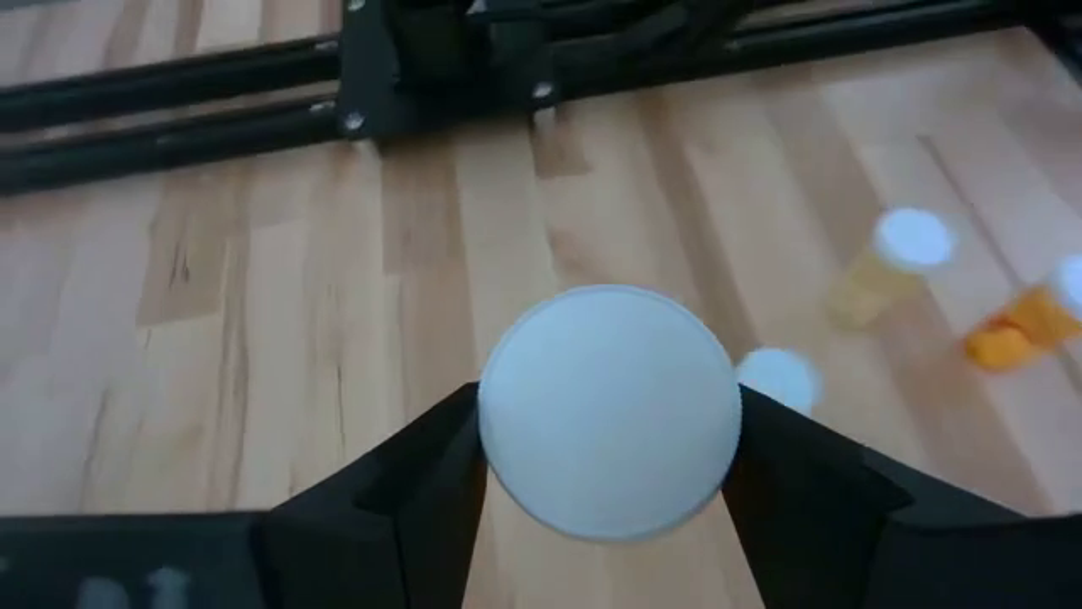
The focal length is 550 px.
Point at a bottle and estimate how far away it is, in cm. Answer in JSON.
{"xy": [910, 247], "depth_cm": 20.5}
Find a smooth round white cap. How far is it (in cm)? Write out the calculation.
Position in the image: (611, 391)
Endpoints: (479, 413), (739, 413)
Span in pixels = 739 − 479 = 260 px
Actual span ≈ 4.4 cm
Distance from the camera = focal length × actual span ÷ span in pixels = 550 × 4.4 ÷ 260 = 9.3 cm
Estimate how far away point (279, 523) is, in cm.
4.0
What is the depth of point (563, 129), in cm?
32.5
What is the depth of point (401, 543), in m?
0.062
